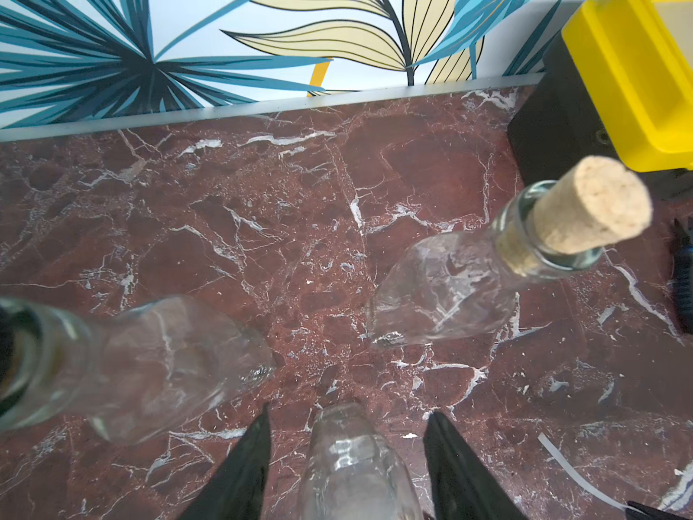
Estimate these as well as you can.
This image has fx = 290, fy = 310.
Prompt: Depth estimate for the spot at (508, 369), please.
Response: Roughly 0.336 m.

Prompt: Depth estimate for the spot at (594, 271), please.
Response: Roughly 0.381 m.

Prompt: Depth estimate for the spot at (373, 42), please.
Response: Roughly 0.392 m.

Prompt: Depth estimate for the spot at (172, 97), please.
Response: Roughly 0.399 m.

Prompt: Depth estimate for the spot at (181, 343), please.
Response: Roughly 0.133 m.

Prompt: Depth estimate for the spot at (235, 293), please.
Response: Roughly 0.334 m.

